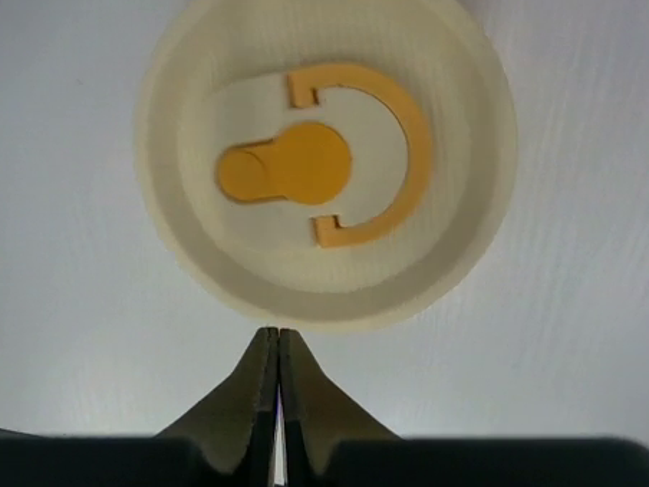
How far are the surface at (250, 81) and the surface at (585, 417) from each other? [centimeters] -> About 21.4 centimeters.
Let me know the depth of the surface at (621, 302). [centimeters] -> About 23.6 centimeters.
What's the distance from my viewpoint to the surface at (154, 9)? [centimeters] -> About 21.4 centimeters.
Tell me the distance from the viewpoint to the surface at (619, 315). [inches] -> About 9.4 inches.
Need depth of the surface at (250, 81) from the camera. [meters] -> About 0.155 meters.
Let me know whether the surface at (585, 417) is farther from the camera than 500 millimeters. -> No.
